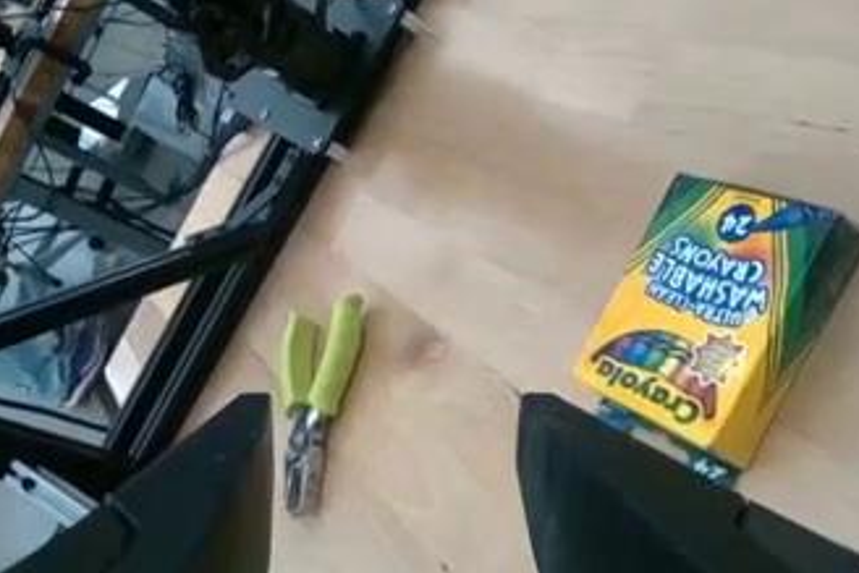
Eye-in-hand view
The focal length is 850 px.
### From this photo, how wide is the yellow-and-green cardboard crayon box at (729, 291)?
7.6 cm

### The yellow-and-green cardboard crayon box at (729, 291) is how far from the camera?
32.2 cm

